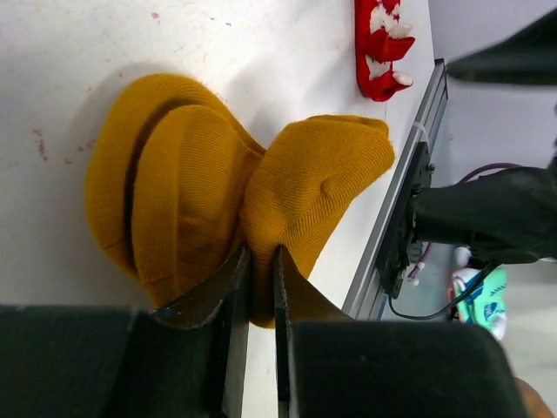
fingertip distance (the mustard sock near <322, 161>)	4.8 centimeters.
